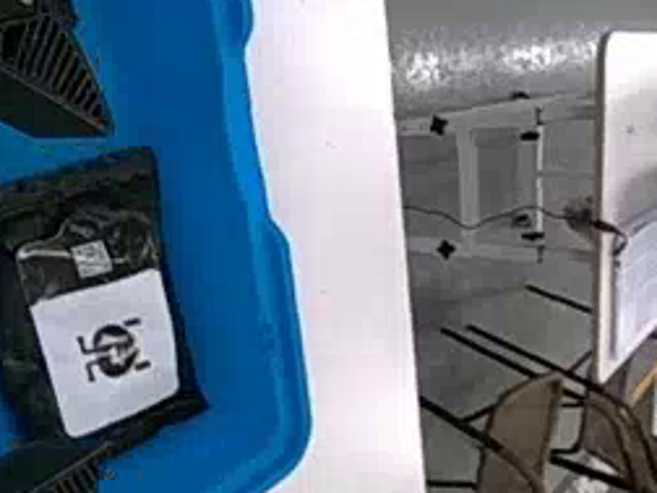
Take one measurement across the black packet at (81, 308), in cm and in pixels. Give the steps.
Actual size ≈ 13.3 cm
Edges: (44, 175), (120, 449)
Apparent size = √((120 - 44)² + (449 - 175)²) = 284 px
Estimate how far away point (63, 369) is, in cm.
24.0
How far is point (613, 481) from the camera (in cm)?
207.0
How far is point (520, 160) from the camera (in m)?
2.122
